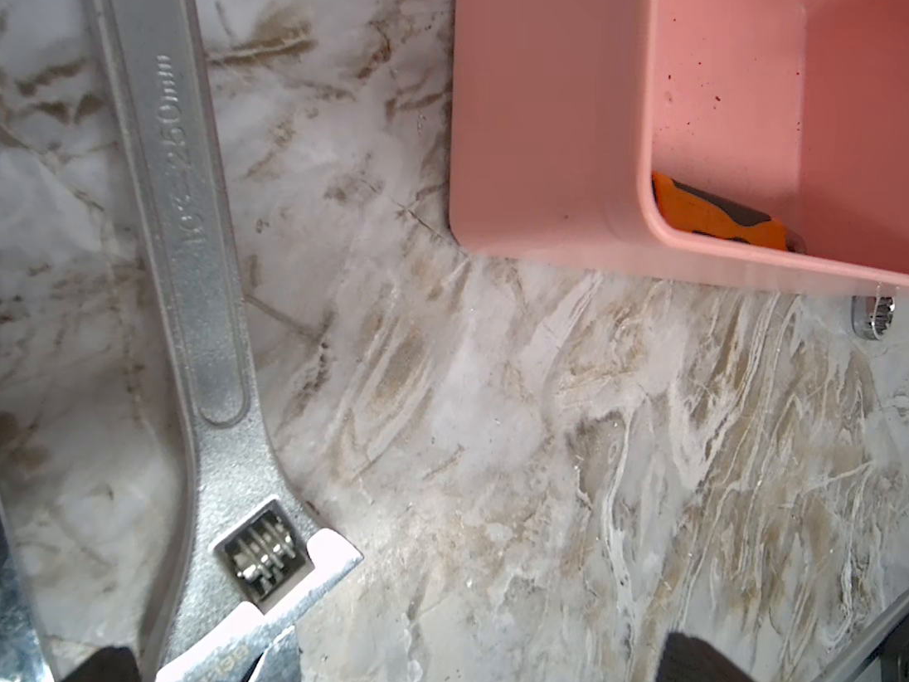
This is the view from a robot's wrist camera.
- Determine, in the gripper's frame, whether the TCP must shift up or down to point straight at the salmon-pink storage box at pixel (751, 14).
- Move up.
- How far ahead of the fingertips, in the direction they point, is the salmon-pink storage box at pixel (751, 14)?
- About 23.4 cm, forward only.
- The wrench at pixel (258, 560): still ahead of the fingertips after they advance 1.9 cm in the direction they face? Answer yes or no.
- yes
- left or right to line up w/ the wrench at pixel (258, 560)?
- Should be left.
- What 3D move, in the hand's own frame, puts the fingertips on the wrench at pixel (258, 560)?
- Move the gripper 3.9 cm to the left, 2.7 cm down and 4.8 cm forward.
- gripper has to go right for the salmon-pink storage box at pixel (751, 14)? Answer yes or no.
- yes
